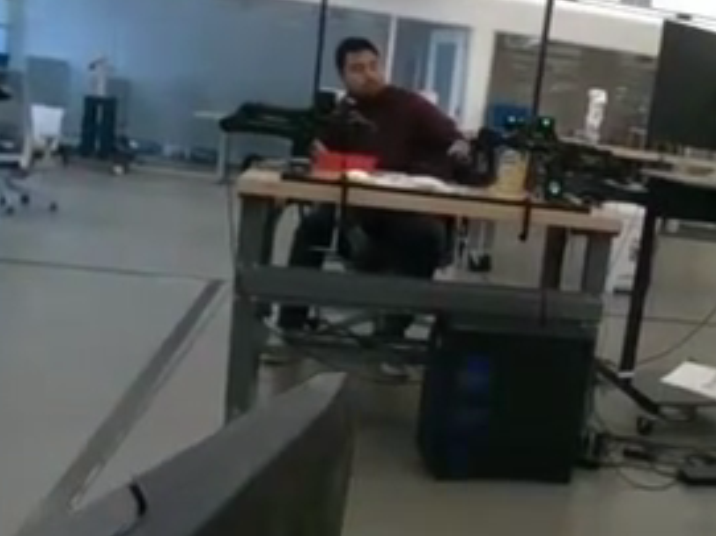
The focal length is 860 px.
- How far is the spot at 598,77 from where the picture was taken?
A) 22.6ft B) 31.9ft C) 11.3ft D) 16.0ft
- D) 16.0ft
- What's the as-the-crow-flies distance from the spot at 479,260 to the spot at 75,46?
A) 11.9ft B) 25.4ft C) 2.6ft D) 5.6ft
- A) 11.9ft
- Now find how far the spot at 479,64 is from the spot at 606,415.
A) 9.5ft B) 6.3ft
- A) 9.5ft
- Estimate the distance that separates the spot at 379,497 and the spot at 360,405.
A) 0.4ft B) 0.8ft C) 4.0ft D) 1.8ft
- D) 1.8ft
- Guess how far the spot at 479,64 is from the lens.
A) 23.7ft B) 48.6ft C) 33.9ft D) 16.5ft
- D) 16.5ft
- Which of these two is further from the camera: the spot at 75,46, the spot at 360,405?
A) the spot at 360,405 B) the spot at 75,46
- B) the spot at 75,46
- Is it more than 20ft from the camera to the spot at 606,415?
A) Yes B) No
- B) No
